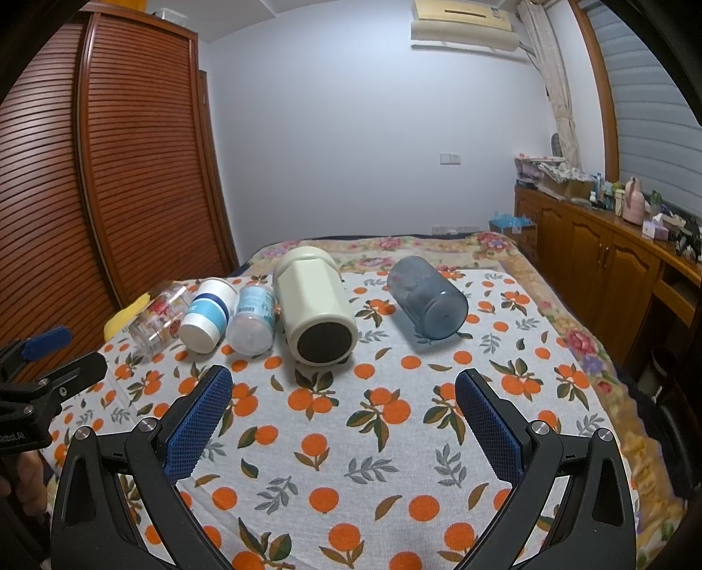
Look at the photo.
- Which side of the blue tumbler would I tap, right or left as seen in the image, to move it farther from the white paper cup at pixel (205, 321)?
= left
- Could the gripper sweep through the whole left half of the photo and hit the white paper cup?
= yes
